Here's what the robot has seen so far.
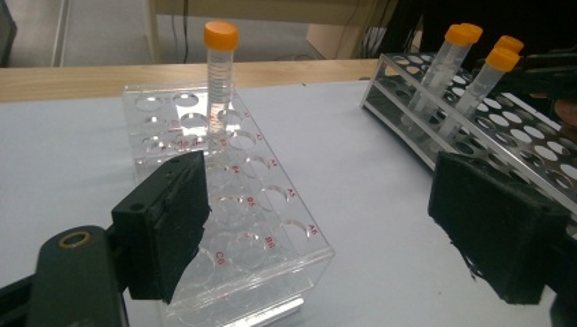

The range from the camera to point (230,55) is 18.6 centimetres.
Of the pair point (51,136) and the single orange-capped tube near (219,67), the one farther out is point (51,136).
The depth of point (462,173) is 8.4 centimetres.
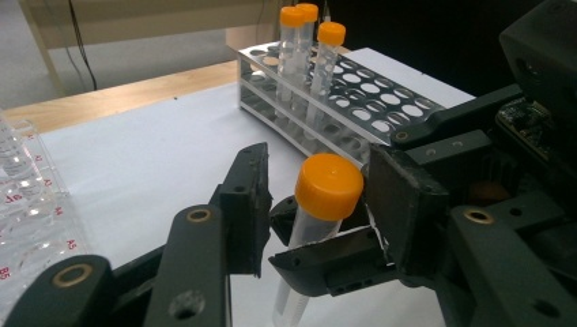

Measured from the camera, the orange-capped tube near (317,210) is 9.2 centimetres away.
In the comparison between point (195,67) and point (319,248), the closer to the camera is point (319,248).
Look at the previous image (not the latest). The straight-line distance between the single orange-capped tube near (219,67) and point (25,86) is 26.8 centimetres.
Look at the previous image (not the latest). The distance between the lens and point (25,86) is 31.3 centimetres.
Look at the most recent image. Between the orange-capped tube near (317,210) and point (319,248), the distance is 1.9 centimetres.
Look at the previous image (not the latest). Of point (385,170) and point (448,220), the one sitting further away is point (385,170).
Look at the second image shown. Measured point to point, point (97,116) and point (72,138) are 7.3 centimetres apart.
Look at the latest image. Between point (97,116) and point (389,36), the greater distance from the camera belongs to point (389,36).
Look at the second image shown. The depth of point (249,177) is 8.3 centimetres.
